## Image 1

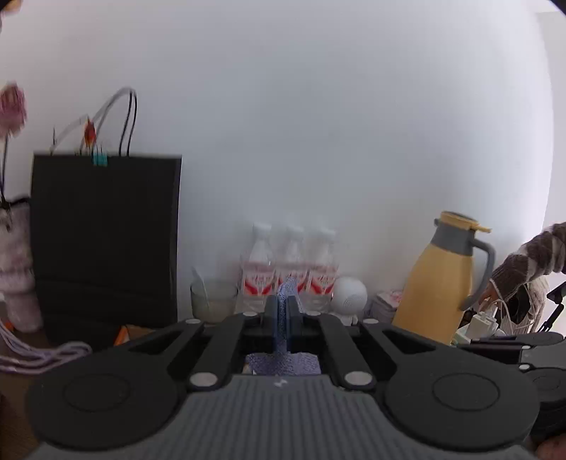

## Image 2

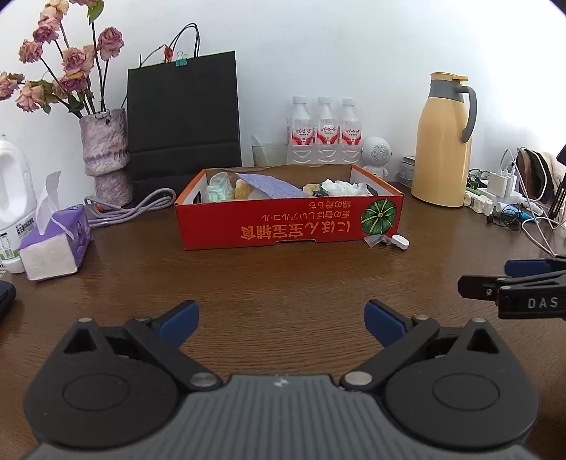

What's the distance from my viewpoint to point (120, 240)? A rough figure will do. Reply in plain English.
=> The depth is 39 cm.
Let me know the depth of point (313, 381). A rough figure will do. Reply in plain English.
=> I'd say 6 cm.
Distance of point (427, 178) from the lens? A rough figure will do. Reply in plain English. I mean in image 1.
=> About 57 cm.
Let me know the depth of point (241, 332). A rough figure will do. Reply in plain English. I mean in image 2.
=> Looks like 23 cm.
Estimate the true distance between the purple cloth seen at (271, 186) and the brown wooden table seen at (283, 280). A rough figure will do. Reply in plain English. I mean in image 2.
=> Roughly 19 cm in a straight line.
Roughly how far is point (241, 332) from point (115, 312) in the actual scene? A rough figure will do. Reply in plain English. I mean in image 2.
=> That's roughly 15 cm.
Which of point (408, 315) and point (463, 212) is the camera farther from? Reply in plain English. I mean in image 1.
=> It's point (463, 212).
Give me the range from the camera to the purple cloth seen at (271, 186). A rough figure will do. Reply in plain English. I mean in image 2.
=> About 43 cm from the camera.
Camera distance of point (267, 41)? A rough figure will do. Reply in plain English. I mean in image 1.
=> 39 cm from the camera.
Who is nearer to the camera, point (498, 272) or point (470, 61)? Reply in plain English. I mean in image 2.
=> Looks like point (498, 272).
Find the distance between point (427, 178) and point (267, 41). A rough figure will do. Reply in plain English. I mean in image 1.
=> Estimated: 47 cm.
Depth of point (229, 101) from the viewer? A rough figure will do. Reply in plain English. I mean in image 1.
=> Point (229, 101) sits about 41 cm away.
